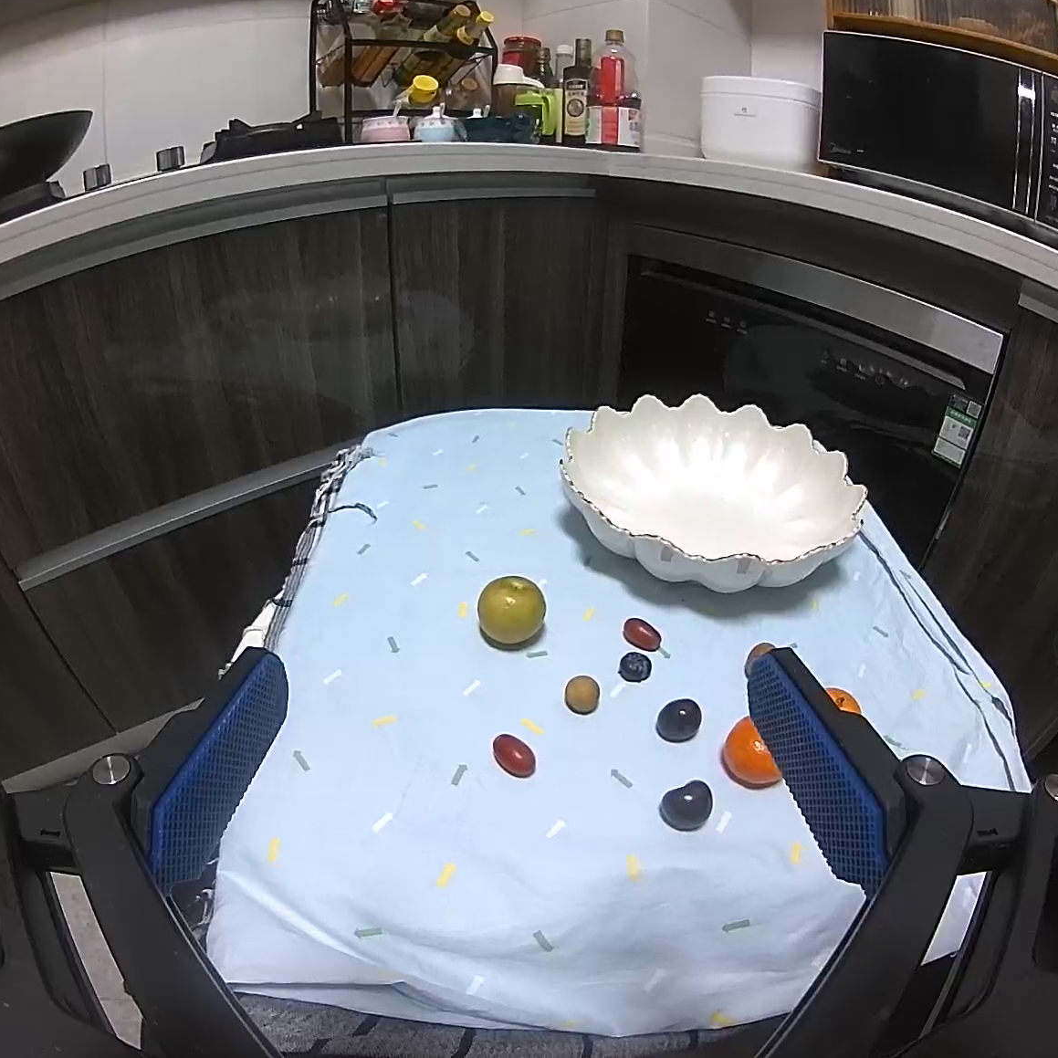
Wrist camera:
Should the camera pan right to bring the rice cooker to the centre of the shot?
Yes.
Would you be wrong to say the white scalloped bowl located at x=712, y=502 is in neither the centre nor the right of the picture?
Yes.
